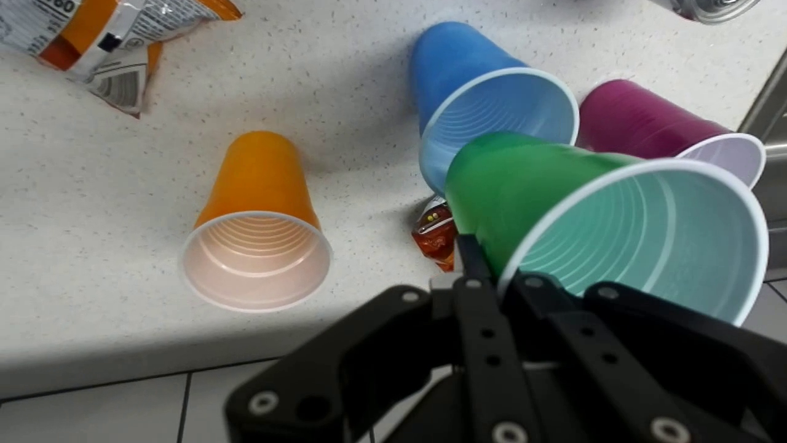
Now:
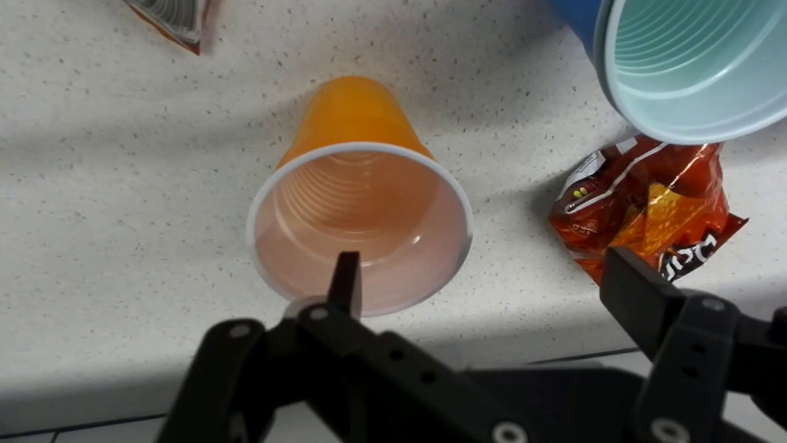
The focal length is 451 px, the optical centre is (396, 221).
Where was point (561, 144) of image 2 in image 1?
[422, 180]
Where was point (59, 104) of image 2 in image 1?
[18, 144]
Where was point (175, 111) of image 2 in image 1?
[117, 151]
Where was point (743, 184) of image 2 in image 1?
hidden
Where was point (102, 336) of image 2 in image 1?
[47, 321]
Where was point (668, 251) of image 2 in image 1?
hidden
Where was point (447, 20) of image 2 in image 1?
[331, 97]
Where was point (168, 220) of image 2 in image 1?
[110, 230]
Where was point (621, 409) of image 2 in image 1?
on the gripper
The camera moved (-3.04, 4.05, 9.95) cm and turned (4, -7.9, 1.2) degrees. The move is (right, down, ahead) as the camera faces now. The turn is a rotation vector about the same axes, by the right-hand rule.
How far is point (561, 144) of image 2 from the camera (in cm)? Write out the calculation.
Same point in image 1: (422, 180)
Lens distortion: small
With the camera's turn undone = (422, 180) rotated by (-4, 7.9, -1.2) degrees = (485, 210)
Shift in x = 485 - 561 = -76 px
Pixels from centre = 485 - 396 = 89 px
Depth = (focal length * move right - pixels from centre * move ahead) / shift = (451 * (-3.04) - 89 * 9.95) / (-76) = (-1371.04 - 885.55) / (-76) = -2256.59 / (-76) = 29.7 cm
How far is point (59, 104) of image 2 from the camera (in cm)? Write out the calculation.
Same point in image 1: (18, 144)
Lens distortion: small
With the camera's turn undone = (18, 144) rotated by (-4, 7.9, -1.2) degrees = (115, 188)
Shift in y = 188 - 104 = 84 px
Pixels from centre = 188 - 221 = -33 px
Depth = (focal length * move down - pixels from centre * move ahead) / shift = (451 * 4.05 - (-33) * 9.95) / 84 = (1826.55 - (-328.35)) / 84 = 2154.9 / 84 = 25.7 cm
